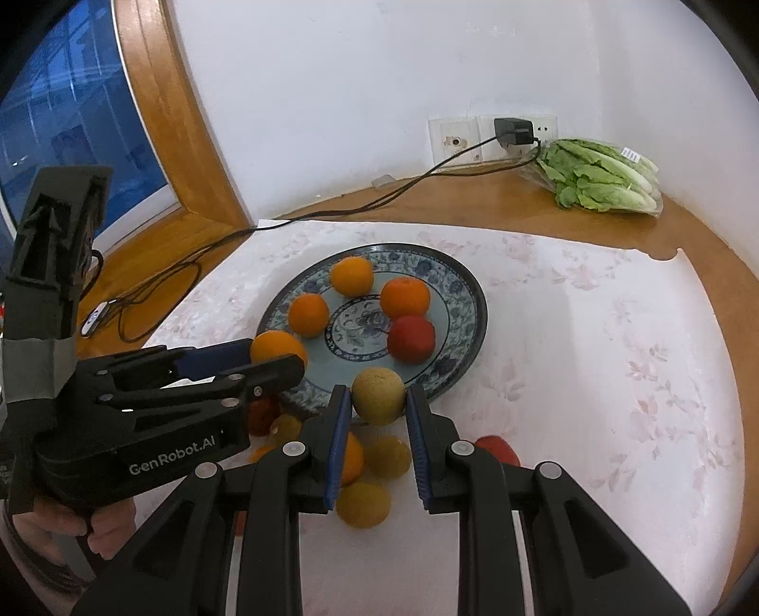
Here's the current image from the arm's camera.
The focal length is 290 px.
Question: I'm about to grab the red fruit at (411,339). How wide is it?
A) 0.018 meters
B) 0.049 meters
C) 0.030 meters
D) 0.011 meters
Answer: C

Question: the depth at the blue patterned plate?
A) 0.437 meters
B) 0.208 meters
Answer: B

Question: Which lies at the greater depth: the red fruit at (411,339) or the yellow-brown round fruit at (378,396)?
A) the red fruit
B) the yellow-brown round fruit
Answer: A

Question: distance from the white floral cloth at (593,356) to the red fruit at (411,339)?
A) 0.277 meters
B) 0.129 meters
C) 0.060 meters
D) 0.028 meters
Answer: B

Question: From where this photo was taken, how far away is the white floral cloth?
A) 0.241 meters
B) 0.161 meters
Answer: B

Question: Which sits further from the lens, the charger or the orange?
A) the orange
B) the charger
Answer: B

